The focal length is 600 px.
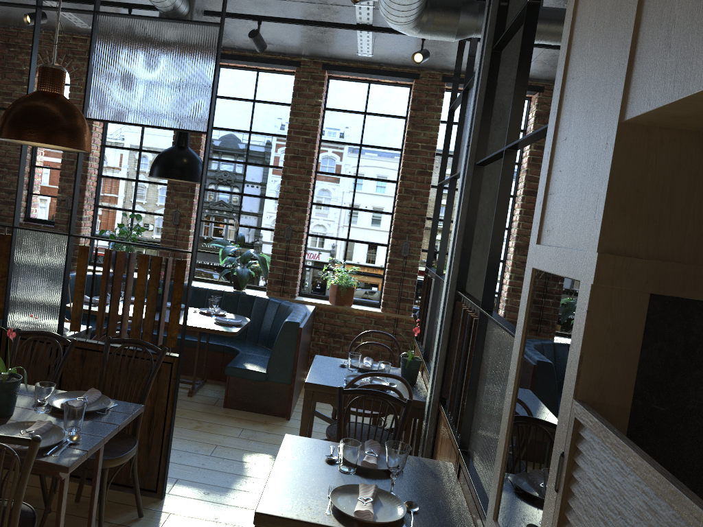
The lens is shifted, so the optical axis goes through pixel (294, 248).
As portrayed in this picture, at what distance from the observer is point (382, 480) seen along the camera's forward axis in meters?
2.36

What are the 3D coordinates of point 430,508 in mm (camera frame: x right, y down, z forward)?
(493, 939, 2182)

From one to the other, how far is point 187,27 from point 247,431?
9.68ft

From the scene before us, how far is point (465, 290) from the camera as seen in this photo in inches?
125

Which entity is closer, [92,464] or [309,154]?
[92,464]

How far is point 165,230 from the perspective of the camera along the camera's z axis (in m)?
6.48

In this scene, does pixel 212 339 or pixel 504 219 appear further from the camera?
pixel 212 339

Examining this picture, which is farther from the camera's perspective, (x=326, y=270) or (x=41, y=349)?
(x=326, y=270)

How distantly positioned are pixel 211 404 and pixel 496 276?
3.33 m

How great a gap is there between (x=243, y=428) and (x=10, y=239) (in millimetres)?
2261

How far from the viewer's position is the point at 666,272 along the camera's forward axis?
1.29m

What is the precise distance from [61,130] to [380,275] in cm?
463

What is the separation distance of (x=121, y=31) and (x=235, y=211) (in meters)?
3.41

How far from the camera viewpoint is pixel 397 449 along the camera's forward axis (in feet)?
7.43

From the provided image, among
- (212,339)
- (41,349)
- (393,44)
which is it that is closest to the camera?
(41,349)

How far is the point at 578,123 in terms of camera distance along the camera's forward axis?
158 cm

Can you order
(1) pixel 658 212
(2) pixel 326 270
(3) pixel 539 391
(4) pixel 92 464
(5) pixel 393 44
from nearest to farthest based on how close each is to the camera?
(1) pixel 658 212 → (3) pixel 539 391 → (4) pixel 92 464 → (5) pixel 393 44 → (2) pixel 326 270

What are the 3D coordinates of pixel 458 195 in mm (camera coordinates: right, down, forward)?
(904, -286, 3320)

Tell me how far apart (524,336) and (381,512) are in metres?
0.81

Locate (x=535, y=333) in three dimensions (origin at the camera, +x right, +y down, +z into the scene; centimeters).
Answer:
(68, 24, 169)

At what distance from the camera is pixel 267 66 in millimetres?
6408

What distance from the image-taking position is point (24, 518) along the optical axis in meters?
2.27

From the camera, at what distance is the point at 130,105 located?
134 inches
